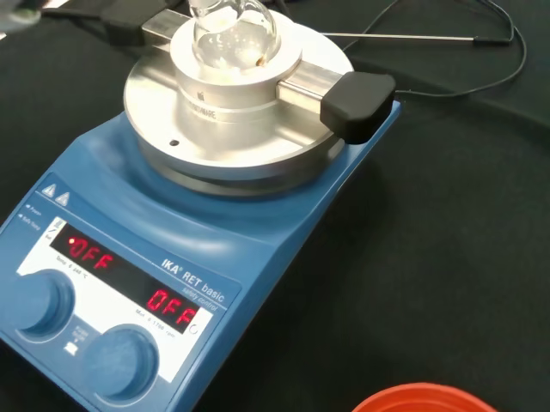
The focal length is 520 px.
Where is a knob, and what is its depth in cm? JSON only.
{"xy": [121, 360], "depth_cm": 26.8}
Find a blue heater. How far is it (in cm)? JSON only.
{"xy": [146, 249], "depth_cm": 29.9}
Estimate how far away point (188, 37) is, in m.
0.31
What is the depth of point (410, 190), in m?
0.39
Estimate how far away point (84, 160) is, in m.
0.33
